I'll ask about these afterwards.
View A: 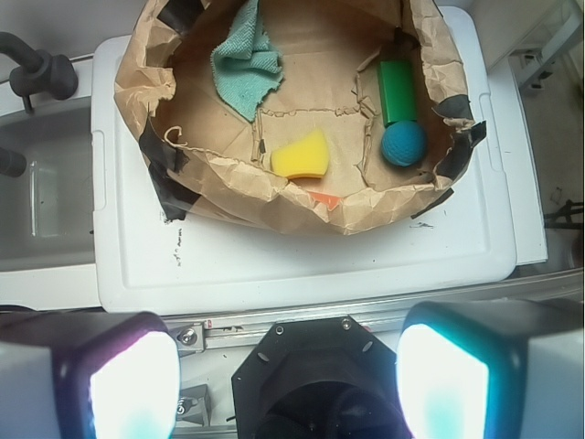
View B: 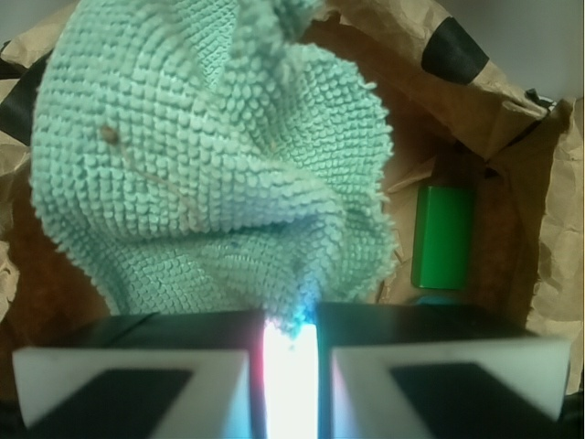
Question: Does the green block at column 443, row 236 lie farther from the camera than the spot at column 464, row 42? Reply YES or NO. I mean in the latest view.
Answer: YES

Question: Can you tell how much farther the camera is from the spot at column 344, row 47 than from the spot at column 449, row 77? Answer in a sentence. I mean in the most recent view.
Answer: The front-to-back separation from the spot at column 449, row 77 back to the spot at column 344, row 47 is 5.3 cm.

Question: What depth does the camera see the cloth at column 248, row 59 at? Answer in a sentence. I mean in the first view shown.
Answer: The cloth at column 248, row 59 is at a depth of 29.2 cm.

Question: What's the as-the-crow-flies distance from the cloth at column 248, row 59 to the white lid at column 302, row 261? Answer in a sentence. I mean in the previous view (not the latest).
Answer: Taking depth into account, the cloth at column 248, row 59 and the white lid at column 302, row 261 are 20.6 cm apart.

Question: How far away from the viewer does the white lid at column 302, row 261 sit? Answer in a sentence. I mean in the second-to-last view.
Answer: The white lid at column 302, row 261 lies at roughly 29.9 cm from the camera.

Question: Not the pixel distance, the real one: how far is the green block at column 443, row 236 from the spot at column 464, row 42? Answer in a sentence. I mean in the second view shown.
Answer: Measured in 3D, the distance from the green block at column 443, row 236 to the spot at column 464, row 42 is 12.2 cm.

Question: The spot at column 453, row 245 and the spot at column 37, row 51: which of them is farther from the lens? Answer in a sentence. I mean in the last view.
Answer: Of the two, the spot at column 453, row 245 and the spot at column 37, row 51, the farther is the spot at column 453, row 245.

